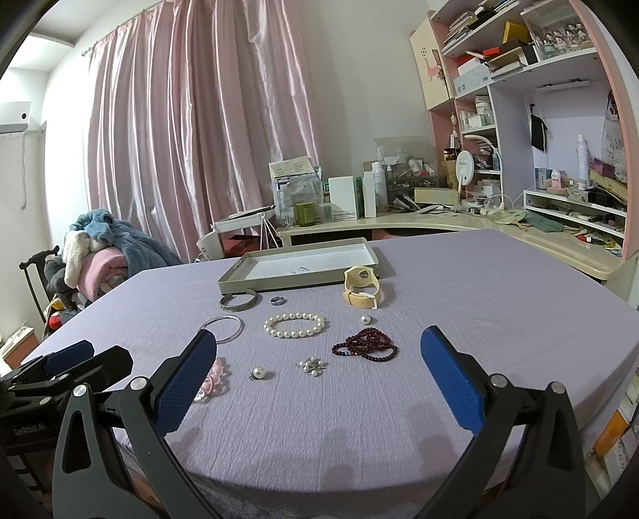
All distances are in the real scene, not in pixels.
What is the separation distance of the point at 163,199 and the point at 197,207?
26.3 centimetres

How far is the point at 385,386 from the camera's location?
0.201 meters

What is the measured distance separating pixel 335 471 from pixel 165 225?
5.004 ft

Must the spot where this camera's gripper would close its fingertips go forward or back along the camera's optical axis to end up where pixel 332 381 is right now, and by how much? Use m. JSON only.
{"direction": "forward", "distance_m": 0.089}

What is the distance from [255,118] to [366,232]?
0.884 m

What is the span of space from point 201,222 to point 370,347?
1257 mm

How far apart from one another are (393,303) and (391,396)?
0.556ft

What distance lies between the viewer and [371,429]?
159 millimetres

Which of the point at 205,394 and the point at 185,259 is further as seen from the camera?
the point at 185,259

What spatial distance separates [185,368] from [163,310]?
42.3 centimetres

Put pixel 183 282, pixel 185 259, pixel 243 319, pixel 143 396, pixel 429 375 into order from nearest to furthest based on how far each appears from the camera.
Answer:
pixel 143 396, pixel 429 375, pixel 243 319, pixel 183 282, pixel 185 259

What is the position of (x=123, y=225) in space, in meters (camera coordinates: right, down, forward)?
(-1.124, -0.196, 1.078)

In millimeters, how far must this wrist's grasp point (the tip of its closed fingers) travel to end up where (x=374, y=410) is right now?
113

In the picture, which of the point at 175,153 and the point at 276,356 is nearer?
the point at 276,356

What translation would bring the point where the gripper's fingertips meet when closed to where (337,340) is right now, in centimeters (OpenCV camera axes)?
(2.1, 5.9, 15.1)

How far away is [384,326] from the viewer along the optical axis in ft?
0.956

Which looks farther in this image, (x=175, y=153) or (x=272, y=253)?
(x=175, y=153)

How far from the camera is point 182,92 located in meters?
1.011

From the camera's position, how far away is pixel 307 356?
260 mm

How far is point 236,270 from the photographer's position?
1.756 ft

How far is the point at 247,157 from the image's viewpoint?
1.194 m

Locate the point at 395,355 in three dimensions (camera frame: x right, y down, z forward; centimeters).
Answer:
(8.2, 10.2, 23.9)

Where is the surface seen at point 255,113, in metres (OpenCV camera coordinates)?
(-0.354, -0.817, 1.179)

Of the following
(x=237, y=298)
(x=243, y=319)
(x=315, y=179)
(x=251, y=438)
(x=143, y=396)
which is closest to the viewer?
(x=143, y=396)

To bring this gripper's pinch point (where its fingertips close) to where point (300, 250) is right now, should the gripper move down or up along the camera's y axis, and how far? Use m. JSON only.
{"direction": "up", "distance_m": 0.059}

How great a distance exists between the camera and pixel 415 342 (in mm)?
251

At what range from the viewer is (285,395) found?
20.7cm
